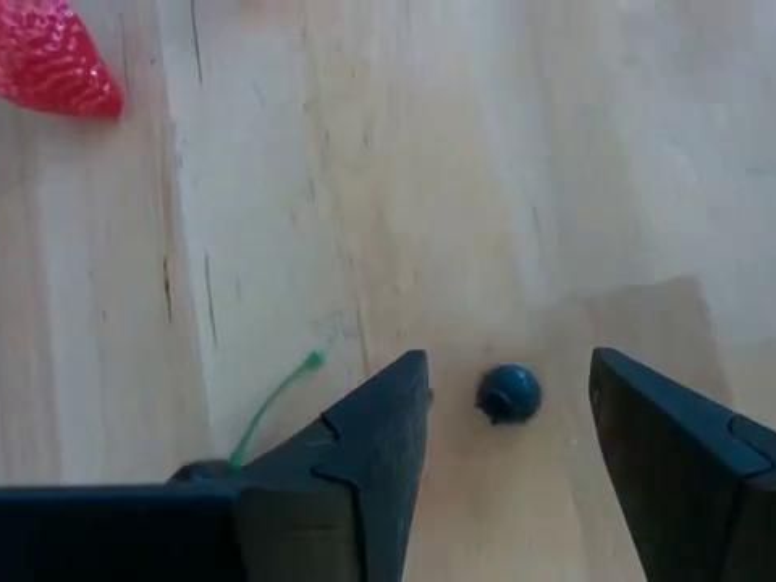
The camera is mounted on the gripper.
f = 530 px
Q: lateral delta fingertips to the strawberry
A: Left: 12.4 cm
Q: In a straight line, how far is the small dark blue berry near (x=511, y=390) from the fingertips?
A: 2.2 cm
Q: In the hand cam, gripper up or down to aim squarely at the strawberry?
A: Up
Q: What is the forward (approach-axis) distance from the jaw tips to the strawberry?
A: 5.3 cm
